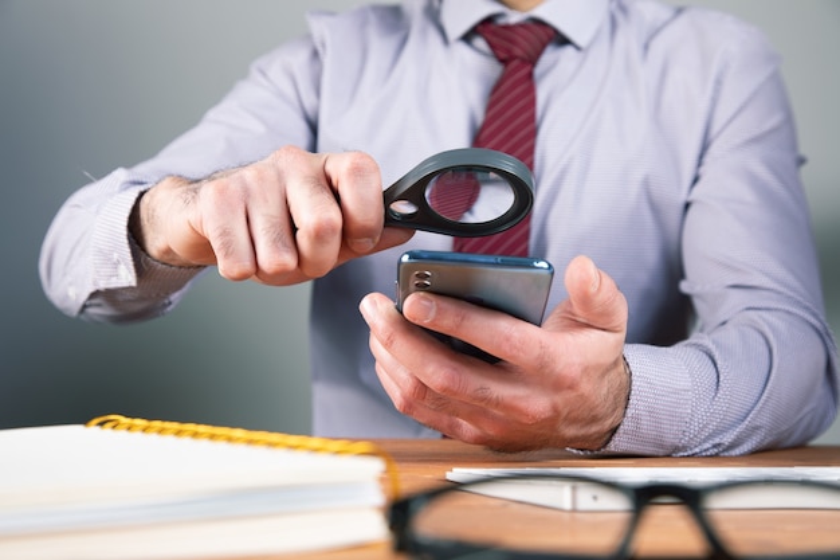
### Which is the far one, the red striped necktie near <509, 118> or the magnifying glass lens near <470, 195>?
The more distant is the red striped necktie.

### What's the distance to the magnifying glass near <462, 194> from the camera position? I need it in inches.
About 27.8 inches from the camera.

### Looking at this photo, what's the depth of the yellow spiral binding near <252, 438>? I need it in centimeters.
Looks like 55.2 centimeters.

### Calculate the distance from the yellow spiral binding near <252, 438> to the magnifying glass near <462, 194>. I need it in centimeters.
Around 20.8 centimeters.

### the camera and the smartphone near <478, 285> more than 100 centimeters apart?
No

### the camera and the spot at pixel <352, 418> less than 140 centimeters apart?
Yes

